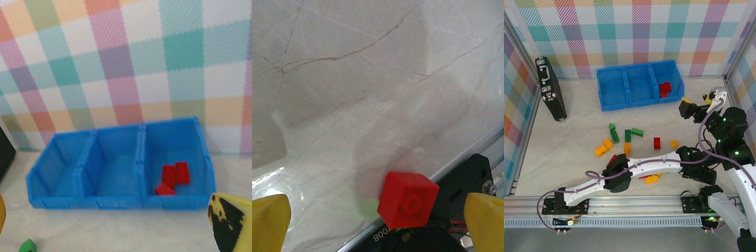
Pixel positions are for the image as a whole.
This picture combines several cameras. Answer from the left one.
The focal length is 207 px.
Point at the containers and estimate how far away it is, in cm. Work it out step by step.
Pixel: (95, 201)
Opposite edges: (27, 184), (211, 161)
Span in the image = √((211 - 27)² + (184 - 161)²) = 185 px
Actual span ≈ 45.4 cm
Distance = focal length · actual span / span in the image = 207 · 45.4 / 185 = 50.8 cm
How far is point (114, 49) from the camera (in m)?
0.55
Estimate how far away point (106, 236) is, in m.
0.47
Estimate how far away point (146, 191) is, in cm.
46.2
